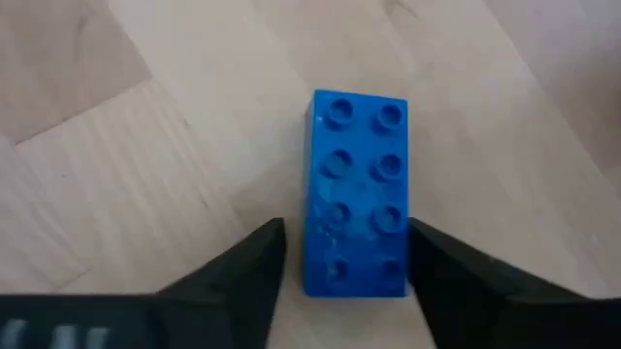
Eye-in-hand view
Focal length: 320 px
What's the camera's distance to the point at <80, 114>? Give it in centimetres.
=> 9.8
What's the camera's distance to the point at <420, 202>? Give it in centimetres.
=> 11.5
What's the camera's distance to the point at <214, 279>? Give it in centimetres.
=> 6.3
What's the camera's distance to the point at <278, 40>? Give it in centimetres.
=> 11.4
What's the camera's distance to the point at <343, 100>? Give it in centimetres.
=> 9.5
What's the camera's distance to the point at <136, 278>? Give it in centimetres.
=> 9.4
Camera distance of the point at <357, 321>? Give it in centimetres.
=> 10.4
